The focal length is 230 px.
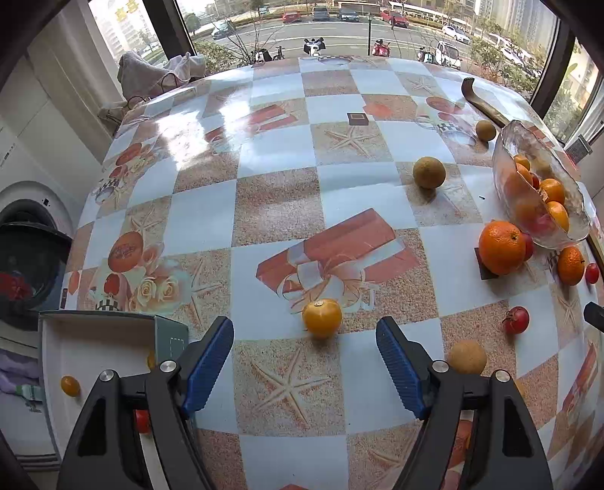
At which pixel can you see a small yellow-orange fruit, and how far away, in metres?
[322, 317], 0.117 metres

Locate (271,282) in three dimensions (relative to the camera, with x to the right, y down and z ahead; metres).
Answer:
(-0.021, 0.016, 0.146)

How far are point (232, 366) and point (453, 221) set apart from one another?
186 mm

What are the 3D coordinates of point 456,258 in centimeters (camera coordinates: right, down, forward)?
(10.7, 0.0, 13.9)

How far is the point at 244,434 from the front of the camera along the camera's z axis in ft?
0.363

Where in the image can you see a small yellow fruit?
[70, 385]

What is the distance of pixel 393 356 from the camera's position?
0.087 m

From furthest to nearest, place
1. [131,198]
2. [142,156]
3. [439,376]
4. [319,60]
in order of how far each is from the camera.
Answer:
[319,60] → [142,156] → [131,198] → [439,376]

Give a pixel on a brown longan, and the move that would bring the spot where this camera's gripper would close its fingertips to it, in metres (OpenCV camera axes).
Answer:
[466, 357], offset (0.091, 0.021, -0.032)

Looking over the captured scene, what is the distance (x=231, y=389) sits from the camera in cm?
12.3

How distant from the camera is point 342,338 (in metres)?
0.129

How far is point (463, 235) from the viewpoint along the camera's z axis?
0.473 feet

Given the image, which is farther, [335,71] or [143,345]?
[335,71]

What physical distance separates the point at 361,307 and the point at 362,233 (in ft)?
0.163

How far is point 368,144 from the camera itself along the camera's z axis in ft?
0.603

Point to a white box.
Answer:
[94,362]

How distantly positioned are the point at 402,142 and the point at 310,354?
19.2 centimetres

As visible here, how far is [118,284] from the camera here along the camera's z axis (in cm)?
15.8

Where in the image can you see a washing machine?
[26,241]

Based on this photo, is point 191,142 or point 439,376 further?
point 191,142

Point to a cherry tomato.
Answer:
(516, 320)

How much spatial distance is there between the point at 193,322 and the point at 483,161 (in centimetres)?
29.5

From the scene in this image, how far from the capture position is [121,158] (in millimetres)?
234
